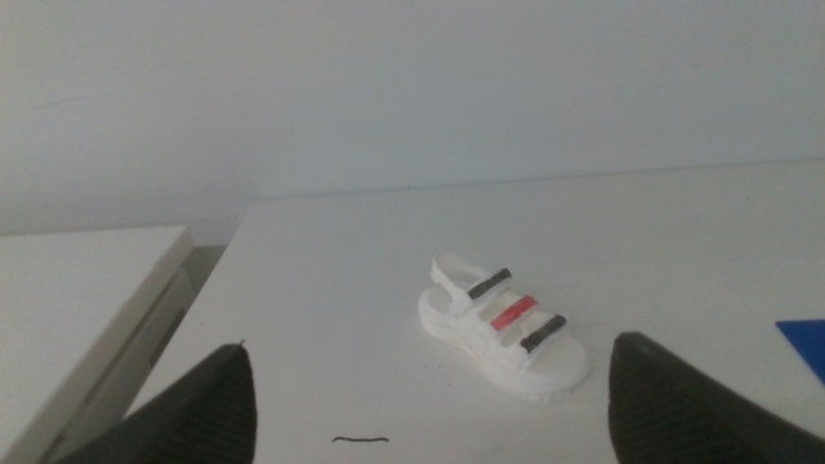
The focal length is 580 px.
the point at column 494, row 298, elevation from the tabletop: 4.0 centimetres
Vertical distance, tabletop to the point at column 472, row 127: 6.4 centimetres
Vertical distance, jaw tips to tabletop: 17.3 centimetres
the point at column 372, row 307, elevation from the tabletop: 0.0 centimetres
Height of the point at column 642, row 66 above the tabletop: 11.2 centimetres
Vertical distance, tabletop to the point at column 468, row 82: 11.1 centimetres
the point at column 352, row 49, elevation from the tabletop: 15.0 centimetres
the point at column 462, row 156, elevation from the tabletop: 3.2 centimetres
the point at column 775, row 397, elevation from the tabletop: 0.0 centimetres
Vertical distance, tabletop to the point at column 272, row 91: 11.5 centimetres
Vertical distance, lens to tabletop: 25.4 centimetres
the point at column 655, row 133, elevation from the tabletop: 4.1 centimetres
